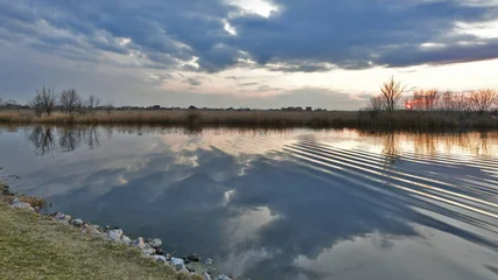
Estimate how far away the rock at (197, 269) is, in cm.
573.4
